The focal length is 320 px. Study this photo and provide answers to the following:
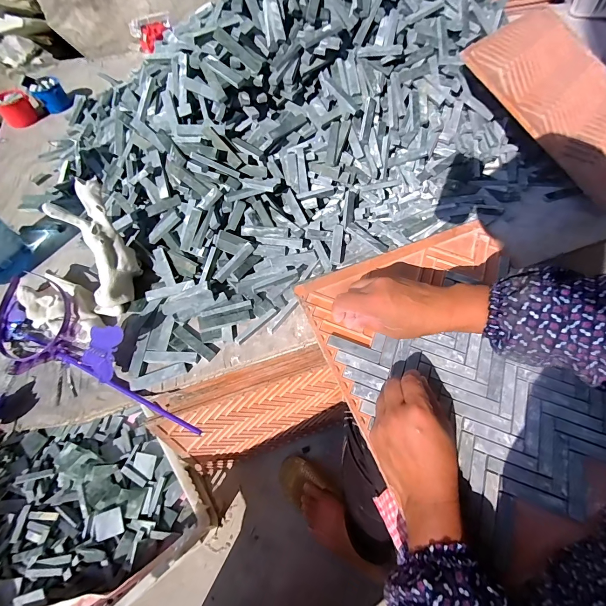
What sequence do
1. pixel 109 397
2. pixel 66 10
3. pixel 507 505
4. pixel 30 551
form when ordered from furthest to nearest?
pixel 66 10
pixel 30 551
pixel 109 397
pixel 507 505

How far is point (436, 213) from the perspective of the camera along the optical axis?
0.483 m

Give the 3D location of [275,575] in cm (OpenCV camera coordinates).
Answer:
(-5.5, 53.7, 63.3)

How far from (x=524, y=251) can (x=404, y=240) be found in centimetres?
16.9

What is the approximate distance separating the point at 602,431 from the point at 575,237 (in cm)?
28.0

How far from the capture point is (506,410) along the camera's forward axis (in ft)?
1.173

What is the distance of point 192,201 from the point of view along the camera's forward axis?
42.9cm

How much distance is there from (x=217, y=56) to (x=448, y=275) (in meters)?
0.398

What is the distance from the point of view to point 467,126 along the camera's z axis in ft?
1.694

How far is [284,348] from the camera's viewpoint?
1.304 feet

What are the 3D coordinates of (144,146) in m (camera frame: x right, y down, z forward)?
(-0.218, -0.214, 0.440)

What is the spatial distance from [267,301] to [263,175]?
0.178m

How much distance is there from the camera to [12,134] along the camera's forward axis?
2.037 ft

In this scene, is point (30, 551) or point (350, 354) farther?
point (30, 551)

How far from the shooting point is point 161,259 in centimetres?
41.5

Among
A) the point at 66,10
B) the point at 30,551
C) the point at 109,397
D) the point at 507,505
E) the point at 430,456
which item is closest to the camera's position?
the point at 430,456

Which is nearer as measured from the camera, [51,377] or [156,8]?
[51,377]

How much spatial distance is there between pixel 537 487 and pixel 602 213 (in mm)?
429

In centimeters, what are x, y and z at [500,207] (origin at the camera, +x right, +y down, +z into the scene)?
(29.7, -14.4, 48.2)

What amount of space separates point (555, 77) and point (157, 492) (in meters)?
1.050

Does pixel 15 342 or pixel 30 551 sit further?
pixel 30 551

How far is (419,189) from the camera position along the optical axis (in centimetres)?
49.2

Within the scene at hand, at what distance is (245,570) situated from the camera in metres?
0.635
